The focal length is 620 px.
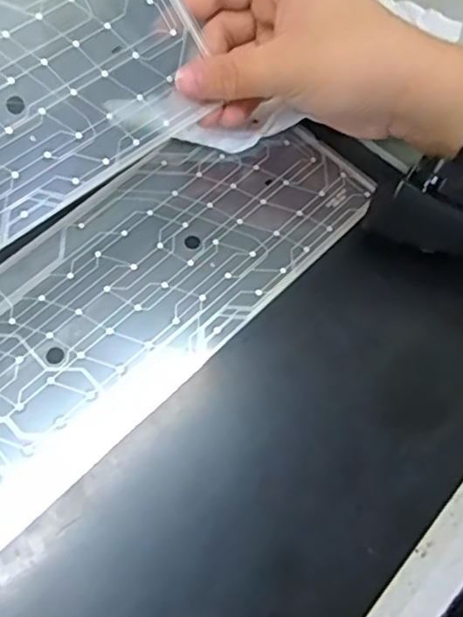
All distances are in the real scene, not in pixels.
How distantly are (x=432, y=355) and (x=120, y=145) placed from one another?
0.632 feet

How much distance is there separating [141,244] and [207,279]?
41 mm

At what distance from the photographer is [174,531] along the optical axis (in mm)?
283

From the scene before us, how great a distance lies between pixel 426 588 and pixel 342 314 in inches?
5.10

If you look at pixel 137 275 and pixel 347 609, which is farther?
pixel 137 275

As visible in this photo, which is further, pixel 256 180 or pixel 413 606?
pixel 256 180

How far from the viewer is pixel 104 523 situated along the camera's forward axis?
28.0 centimetres

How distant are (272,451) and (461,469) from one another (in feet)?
0.285

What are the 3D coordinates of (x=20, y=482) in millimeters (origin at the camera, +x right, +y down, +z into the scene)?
(-96, 79, 284)

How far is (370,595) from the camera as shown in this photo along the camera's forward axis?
281 millimetres

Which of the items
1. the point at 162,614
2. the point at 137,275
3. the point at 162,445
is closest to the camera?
the point at 162,614

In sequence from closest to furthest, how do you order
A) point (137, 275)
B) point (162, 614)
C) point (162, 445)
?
point (162, 614), point (162, 445), point (137, 275)

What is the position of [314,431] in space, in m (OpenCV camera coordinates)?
(0.039, 0.059, 0.308)

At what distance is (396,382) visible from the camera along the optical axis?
1.055 feet

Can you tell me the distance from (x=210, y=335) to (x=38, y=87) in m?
0.148

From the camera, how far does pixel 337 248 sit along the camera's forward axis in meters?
0.339

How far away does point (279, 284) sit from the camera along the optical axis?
1.086 ft

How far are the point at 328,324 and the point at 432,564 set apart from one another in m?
0.118

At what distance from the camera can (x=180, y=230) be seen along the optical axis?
33.9 cm

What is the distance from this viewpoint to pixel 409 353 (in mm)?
328

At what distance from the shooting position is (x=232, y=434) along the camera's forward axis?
0.304 metres

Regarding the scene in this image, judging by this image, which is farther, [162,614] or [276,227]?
[276,227]

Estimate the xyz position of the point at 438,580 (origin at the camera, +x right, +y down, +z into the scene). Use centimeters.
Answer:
(8.9, 11.8, 28.7)
